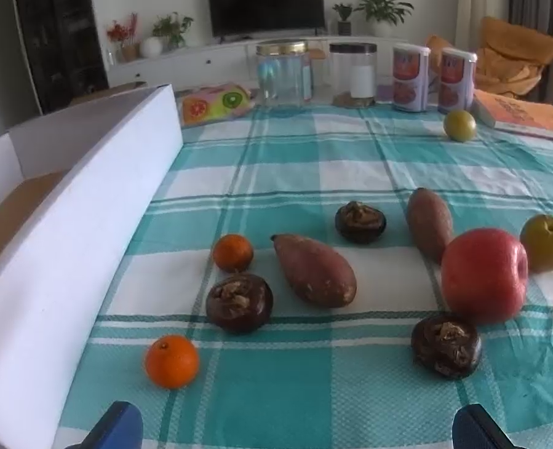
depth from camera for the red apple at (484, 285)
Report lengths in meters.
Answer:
0.209 meters.
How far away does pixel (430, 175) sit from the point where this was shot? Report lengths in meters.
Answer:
0.426 meters.
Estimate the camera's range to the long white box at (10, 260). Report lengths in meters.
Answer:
0.181 meters.
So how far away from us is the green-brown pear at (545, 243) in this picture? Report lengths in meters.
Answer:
0.256 meters.
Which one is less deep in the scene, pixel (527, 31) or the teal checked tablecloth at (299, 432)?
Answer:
The teal checked tablecloth at (299, 432).
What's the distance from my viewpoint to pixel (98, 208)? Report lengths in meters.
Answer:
0.298 meters.
